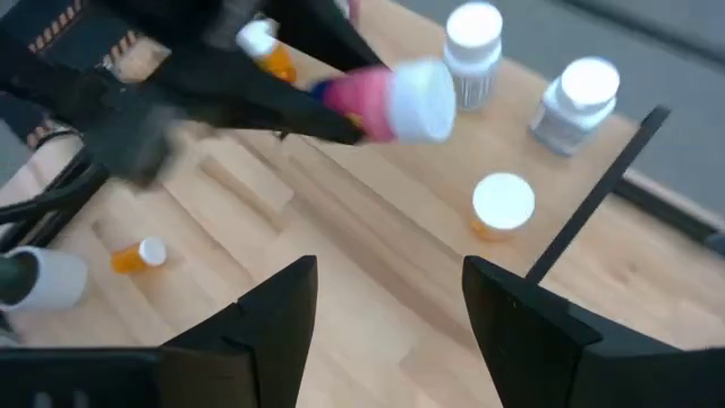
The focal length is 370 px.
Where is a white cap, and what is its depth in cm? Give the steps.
Location: (421, 91)
Opposite edges: (421, 60), (421, 142)
Apparent size = 142 − 60 = 82 px
Actual size ≈ 3.9 cm
Depth = focal length × actual size ÷ apparent size = 370 × 3.9 ÷ 82 = 17.6 cm
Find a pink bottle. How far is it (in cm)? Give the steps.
Location: (399, 101)
Opposite edges: (382, 67), (385, 142)
Apparent size = √((385 − 382)² + (142 − 67)²) = 75 px
Actual size ≈ 3.8 cm
Depth = focal length × actual size ÷ apparent size = 370 × 3.8 ÷ 75 = 18.7 cm
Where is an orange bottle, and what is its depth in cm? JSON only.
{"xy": [257, 41], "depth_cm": 38.1}
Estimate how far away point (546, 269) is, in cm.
29.1
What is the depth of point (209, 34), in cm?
16.1
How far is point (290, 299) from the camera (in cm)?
7.7
